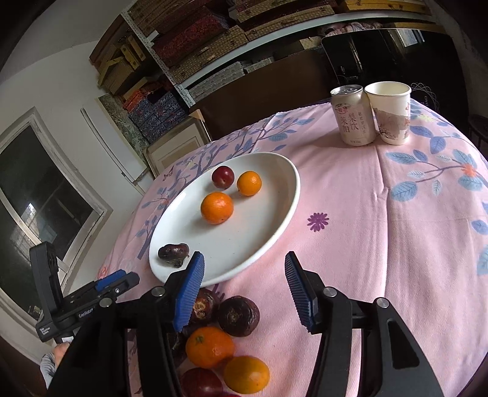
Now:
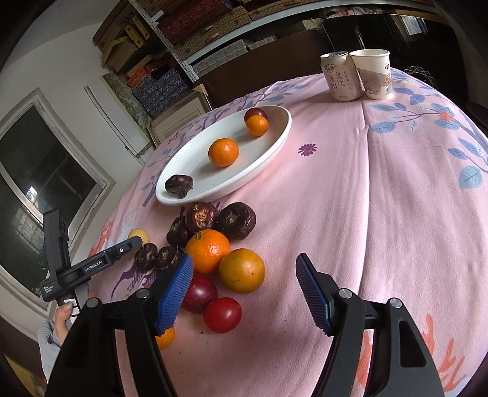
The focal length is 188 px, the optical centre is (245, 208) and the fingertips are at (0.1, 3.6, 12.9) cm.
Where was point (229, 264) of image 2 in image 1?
[234, 376]
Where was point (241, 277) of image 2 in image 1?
[245, 387]
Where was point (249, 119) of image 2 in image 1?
[242, 179]
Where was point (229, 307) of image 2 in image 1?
out of view
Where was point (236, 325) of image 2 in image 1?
out of view
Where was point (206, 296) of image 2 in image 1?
[213, 393]
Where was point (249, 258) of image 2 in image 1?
[253, 370]
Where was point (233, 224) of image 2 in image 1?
[235, 324]
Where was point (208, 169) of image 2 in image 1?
[203, 223]
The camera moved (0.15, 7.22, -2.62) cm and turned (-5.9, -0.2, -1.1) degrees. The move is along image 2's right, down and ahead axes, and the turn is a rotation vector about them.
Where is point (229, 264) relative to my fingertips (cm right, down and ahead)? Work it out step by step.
Match in image 1: (234, 376)
Lens distortion: too large to triangulate
Depth by eye ≈ 13.7 cm
Right of the camera = (x - centre x) * depth / focal length = (229 - 245) * 13.7 / 188 = -1.2 cm
Down from the camera = (y - centre y) * depth / focal length = (264 - 208) * 13.7 / 188 = 4.1 cm
Offset = (right, down, depth) - fingertips = (-1.2, 4.1, 13.7) - (0.1, 3.6, 12.9) = (-1.3, 0.5, 0.8) cm
Would the fingertips close on that exact spot? maybe
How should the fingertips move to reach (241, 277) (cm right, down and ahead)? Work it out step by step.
Match in image 1: (245, 387)
Lens distortion: too large to triangulate
Depth by eye ≈ 13.1 cm
Right of the camera ≈ -0.3 cm
Down from the camera ≈ 5.0 cm
Offset = (right, down, depth) - fingertips = (-0.3, 5.0, 13.1) - (0.1, 3.6, 12.9) = (-0.4, 1.4, 0.2) cm
Would the fingertips close on that exact spot? maybe
